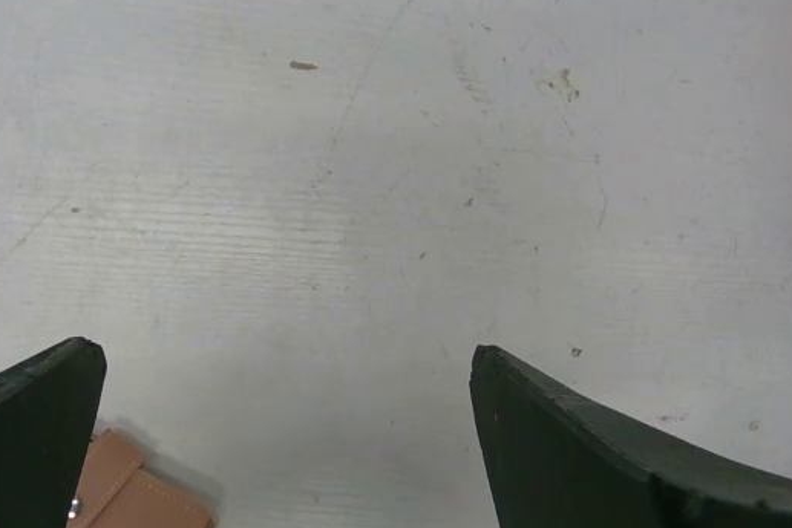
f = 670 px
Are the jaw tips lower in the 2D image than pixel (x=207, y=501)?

No

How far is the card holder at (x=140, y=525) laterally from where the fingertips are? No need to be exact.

Left by 6cm

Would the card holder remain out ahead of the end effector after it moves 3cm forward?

No

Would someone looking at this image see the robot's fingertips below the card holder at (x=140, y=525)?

No

